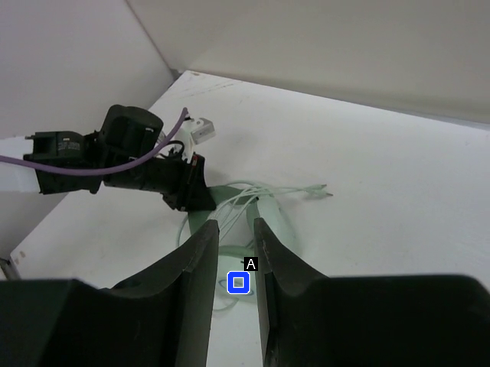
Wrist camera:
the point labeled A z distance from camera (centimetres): 39.8
